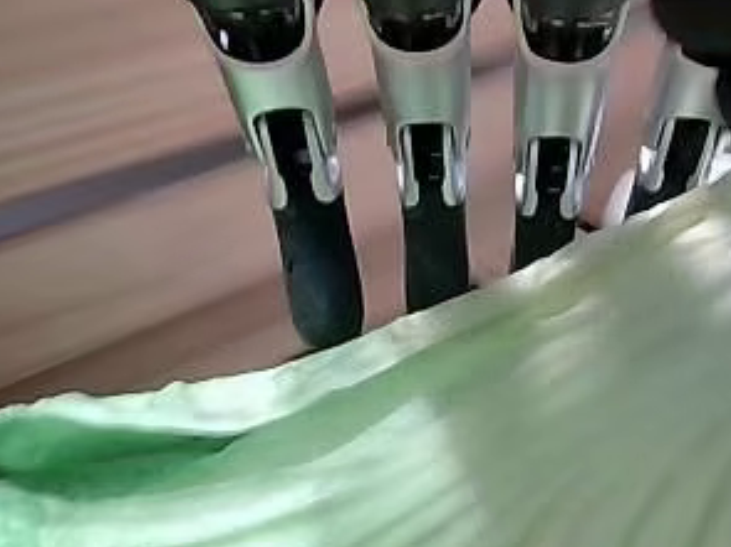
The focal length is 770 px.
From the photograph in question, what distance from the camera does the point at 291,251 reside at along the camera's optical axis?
0.155m

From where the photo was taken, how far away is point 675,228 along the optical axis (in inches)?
5.45

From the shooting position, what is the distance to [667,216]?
0.460ft

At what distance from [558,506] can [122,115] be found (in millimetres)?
170

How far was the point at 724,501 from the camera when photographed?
114 millimetres

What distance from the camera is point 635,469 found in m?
0.123

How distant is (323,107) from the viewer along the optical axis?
0.143 m

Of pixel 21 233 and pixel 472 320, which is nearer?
pixel 472 320

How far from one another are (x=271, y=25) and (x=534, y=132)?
4.7 centimetres

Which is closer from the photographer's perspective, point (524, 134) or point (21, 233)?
point (524, 134)

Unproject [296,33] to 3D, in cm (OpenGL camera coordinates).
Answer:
(-1.0, 3.7, -13.2)

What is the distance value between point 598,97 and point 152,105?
0.145 metres

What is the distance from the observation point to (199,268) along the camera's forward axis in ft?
0.931

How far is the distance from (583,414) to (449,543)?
33 mm

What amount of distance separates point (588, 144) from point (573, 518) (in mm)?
68

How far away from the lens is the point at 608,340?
0.134m

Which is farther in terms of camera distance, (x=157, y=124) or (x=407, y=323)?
(x=157, y=124)

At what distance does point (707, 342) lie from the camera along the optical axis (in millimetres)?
128

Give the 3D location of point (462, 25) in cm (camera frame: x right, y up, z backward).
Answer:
(1.6, 4.0, -13.3)

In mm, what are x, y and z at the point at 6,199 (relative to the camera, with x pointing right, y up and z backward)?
(-94, 18, -234)
